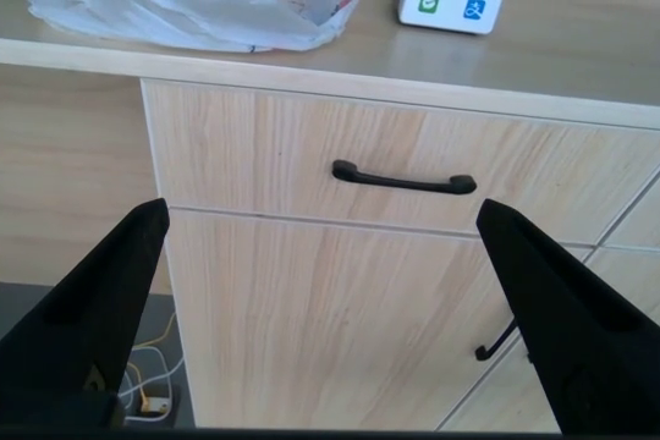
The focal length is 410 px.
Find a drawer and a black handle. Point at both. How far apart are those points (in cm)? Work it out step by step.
Drawer: at (249, 144), depth ≈ 34.7 cm
Black handle: at (461, 185), depth ≈ 35.7 cm
Difference across the image ≈ 18.6 cm
Depth difference = 35.7 − 34.7 = 1.0 cm
Total distance = √(difference across the image² + depth difference²) = √(18.6² + 1.0²) = 18.6 cm
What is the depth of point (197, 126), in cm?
33.6
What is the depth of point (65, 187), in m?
1.01
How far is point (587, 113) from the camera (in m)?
0.32
